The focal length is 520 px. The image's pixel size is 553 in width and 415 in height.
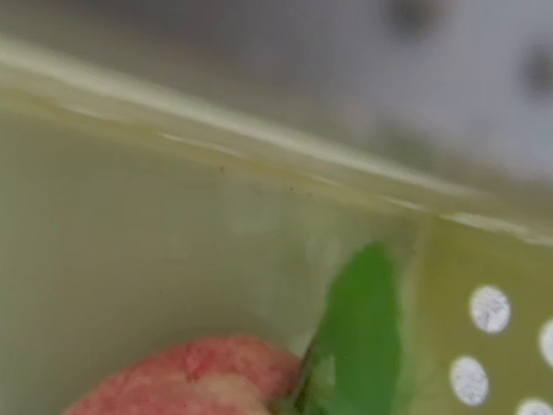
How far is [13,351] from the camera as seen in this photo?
0.096 metres

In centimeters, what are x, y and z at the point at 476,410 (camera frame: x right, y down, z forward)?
(3.8, 3.7, 10.8)

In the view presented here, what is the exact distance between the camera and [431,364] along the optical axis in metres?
0.117

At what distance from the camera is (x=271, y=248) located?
0.116m

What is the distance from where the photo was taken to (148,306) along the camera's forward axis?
0.106 meters

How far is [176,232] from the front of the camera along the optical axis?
105 millimetres

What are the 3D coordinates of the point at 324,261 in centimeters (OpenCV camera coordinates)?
(1.0, 1.1, 12.3)

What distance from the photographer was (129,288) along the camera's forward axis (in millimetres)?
103

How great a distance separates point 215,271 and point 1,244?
1.67 inches

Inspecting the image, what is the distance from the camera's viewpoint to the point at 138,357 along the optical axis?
108mm

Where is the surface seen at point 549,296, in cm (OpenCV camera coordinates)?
(4.9, 1.5, 10.1)

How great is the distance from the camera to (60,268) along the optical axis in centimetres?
9.6

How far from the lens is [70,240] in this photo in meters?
0.096

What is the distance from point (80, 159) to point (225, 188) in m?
0.030
